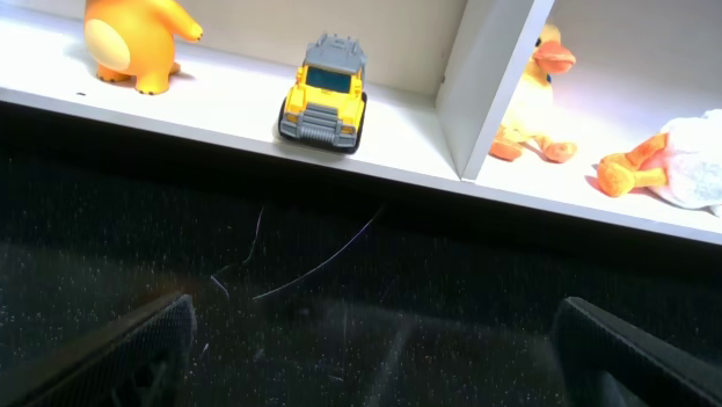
camera range to the spot at pixel (x=106, y=304) = 25 cm
Distance (the spot at pixel (x=315, y=62), the spot at pixel (x=283, y=72)) = 18 cm
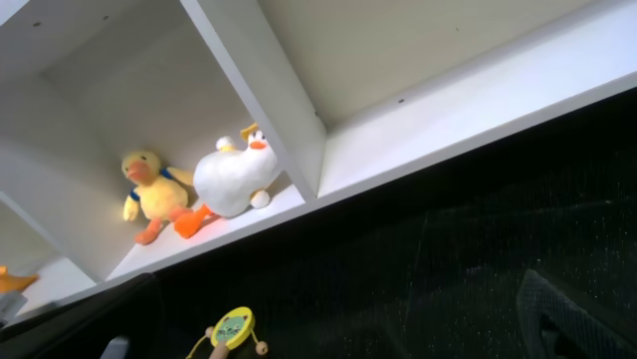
camera range to the spot at pixel (x=447, y=267) = 29 cm
Distance (the spot at pixel (x=447, y=267), the spot at pixel (x=181, y=192)) = 39 cm
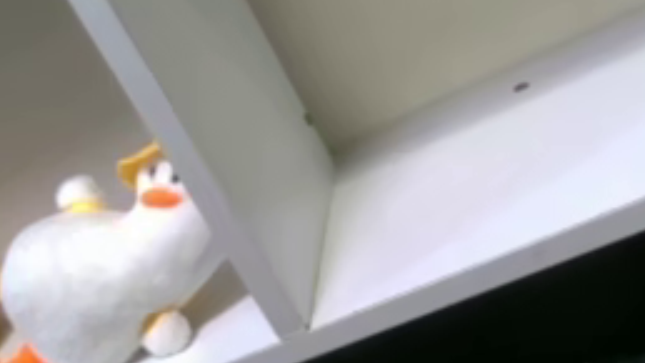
camera range to the spot at pixel (x=343, y=234) = 39 cm
Distance (the spot at pixel (x=523, y=336), the spot at pixel (x=436, y=186)) = 9 cm
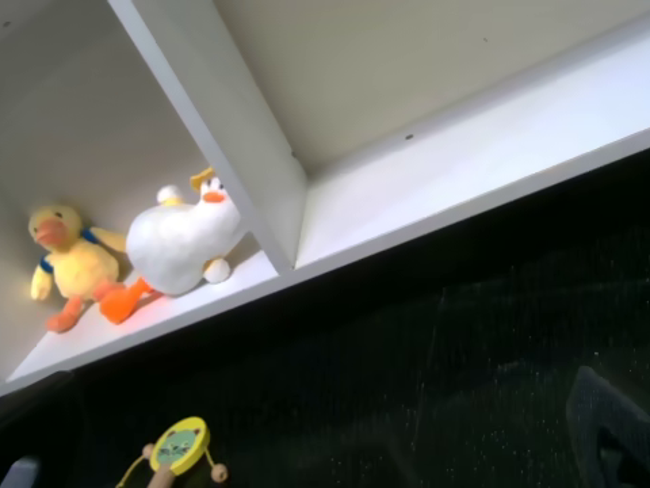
camera range to the spot at pixel (x=593, y=109) = 32 cm
Distance (the spot at pixel (x=146, y=324), the spot at pixel (x=612, y=152)) = 35 cm
